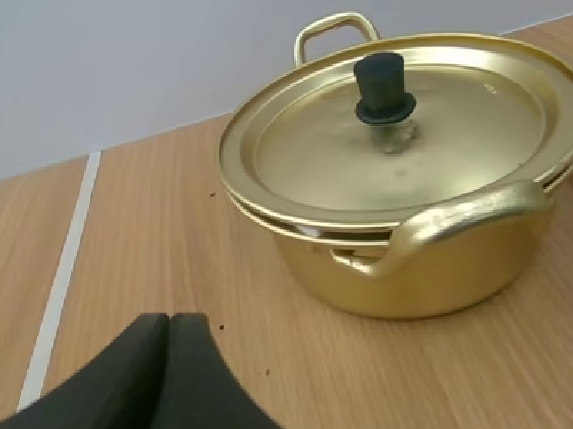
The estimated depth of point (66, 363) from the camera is 29 centimetres.
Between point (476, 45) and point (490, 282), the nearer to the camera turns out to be point (490, 282).
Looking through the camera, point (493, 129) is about 24 centimetres away.
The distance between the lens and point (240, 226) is 35 centimetres.
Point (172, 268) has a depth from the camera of 34 centimetres.
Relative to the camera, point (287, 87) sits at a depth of 32 centimetres.
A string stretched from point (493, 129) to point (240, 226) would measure 16 centimetres.
